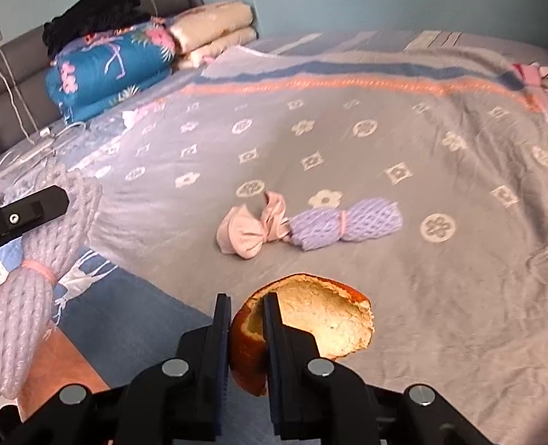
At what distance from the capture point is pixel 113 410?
68 mm

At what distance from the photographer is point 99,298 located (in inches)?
15.22

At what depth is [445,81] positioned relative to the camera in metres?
0.611

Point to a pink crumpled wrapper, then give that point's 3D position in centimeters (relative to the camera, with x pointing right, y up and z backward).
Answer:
[253,233], at (-2.4, -1.3, -39.1)

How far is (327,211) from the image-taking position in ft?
1.230

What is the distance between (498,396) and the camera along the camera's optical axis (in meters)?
0.192

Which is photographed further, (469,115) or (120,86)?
(120,86)

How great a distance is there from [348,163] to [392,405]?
0.454 m

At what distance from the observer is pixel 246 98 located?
83.3 cm

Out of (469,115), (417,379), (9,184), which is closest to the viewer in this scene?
(417,379)

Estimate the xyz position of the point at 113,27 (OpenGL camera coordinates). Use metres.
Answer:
(-0.772, 0.964, -1.289)

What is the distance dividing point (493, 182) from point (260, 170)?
373 millimetres

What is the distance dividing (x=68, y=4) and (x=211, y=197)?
6.796 ft

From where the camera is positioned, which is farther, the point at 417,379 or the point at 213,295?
the point at 213,295

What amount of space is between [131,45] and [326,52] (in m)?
0.887

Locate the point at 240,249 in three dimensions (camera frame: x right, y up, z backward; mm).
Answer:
(-38, -31, -379)

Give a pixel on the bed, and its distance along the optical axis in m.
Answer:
[353,171], 0.484 m

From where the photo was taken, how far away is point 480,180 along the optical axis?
39.0 centimetres

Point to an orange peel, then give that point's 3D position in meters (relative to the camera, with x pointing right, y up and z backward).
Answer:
(320, 317), at (0.019, -0.037, -0.126)

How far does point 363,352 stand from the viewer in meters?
0.268
